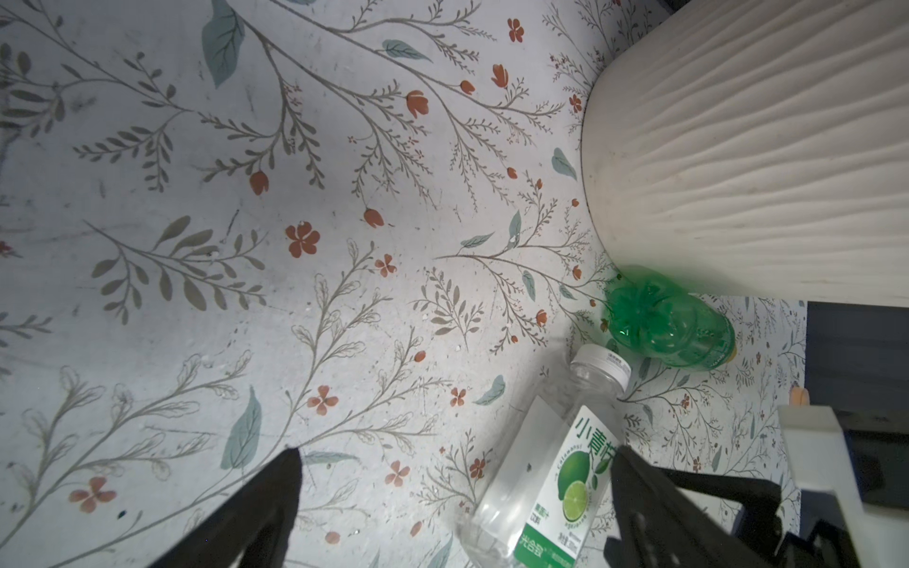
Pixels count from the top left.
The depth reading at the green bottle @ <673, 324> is 0.243 m.
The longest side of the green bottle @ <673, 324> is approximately 0.117 m.
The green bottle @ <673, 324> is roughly 0.057 m across.
